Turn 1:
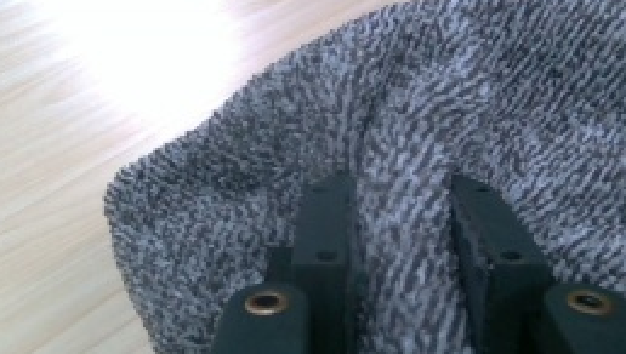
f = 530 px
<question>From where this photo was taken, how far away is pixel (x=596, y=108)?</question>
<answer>102 mm</answer>
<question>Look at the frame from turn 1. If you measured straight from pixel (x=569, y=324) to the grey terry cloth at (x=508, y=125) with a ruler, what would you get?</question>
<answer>52 mm</answer>
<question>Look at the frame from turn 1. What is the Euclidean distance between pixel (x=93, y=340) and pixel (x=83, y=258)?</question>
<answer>35 mm</answer>
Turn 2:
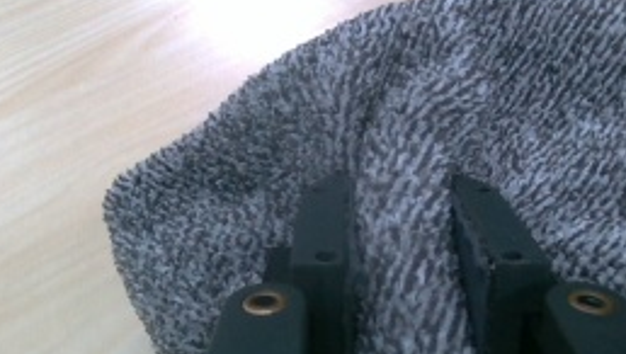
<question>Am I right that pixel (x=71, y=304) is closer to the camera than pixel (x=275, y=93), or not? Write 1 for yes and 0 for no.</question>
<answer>0</answer>
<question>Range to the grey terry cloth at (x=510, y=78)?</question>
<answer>97 mm</answer>
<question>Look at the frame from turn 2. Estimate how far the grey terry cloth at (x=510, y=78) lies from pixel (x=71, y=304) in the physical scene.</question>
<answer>154 mm</answer>
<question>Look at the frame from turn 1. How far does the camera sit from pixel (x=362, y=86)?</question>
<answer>112 mm</answer>
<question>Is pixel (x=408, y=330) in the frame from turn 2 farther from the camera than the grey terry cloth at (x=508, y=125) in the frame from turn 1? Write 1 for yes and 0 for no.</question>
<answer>0</answer>
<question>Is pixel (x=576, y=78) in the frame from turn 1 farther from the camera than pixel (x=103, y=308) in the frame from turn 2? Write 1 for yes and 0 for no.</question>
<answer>0</answer>
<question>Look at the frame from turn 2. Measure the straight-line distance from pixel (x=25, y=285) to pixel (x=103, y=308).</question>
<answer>31 mm</answer>
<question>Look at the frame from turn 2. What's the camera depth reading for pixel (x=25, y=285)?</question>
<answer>183 mm</answer>
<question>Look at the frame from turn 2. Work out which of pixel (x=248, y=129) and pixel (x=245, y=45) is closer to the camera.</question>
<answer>Pixel (x=248, y=129)</answer>
